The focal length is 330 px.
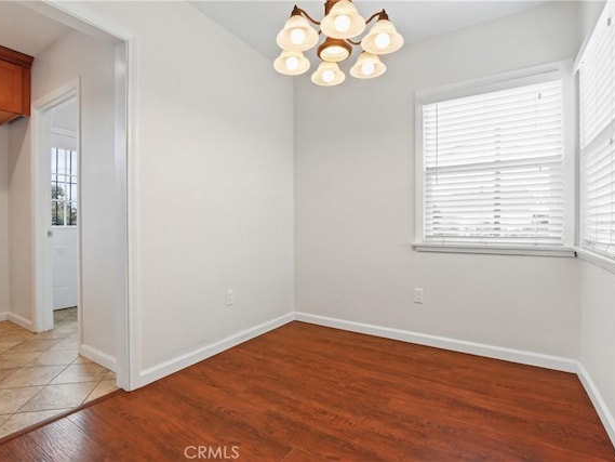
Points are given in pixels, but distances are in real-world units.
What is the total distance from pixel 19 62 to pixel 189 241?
255 centimetres

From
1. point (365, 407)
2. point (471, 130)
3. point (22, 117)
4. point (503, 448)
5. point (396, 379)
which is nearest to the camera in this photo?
point (503, 448)

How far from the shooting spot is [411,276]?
2.96 meters

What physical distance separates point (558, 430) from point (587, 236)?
3.94 ft

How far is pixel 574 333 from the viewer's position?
92.6 inches

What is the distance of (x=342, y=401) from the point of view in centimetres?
195

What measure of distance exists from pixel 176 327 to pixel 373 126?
2427mm

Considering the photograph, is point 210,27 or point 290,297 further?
point 290,297

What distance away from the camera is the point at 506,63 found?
2561mm

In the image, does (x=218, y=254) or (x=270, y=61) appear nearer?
(x=218, y=254)

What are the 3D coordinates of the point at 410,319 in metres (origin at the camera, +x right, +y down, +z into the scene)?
(0.92, 0.80, 2.97)

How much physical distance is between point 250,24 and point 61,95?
1726 mm

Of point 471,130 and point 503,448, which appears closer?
point 503,448

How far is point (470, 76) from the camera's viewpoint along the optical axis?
106 inches

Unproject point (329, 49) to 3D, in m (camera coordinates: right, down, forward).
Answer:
(0.13, -1.07, 1.93)

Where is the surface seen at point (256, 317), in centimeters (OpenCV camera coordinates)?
(-49, 83, 313)

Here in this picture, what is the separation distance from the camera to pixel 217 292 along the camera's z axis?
271 centimetres

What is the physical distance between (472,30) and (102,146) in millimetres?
3030

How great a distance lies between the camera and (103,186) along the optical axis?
2.36 meters

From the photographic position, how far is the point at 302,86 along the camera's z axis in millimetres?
3537

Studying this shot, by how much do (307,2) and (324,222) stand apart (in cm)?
190

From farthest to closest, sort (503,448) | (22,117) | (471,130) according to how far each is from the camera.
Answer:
(22,117) → (471,130) → (503,448)

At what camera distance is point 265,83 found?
3.21 meters
